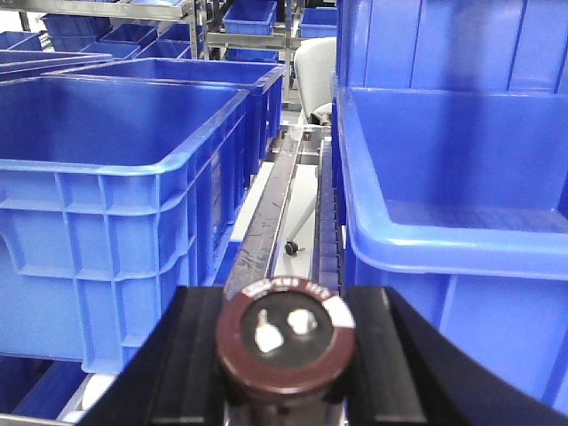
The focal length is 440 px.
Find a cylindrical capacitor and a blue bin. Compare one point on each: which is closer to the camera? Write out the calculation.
Cylindrical capacitor: pixel (287, 330), depth ~ 8.7 cm
Blue bin: pixel (115, 221), depth ~ 27.4 cm
Depths: 8.7 < 27.4
Closer to the camera: cylindrical capacitor
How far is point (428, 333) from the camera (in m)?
0.085
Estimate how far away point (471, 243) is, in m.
0.187
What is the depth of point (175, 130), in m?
0.624
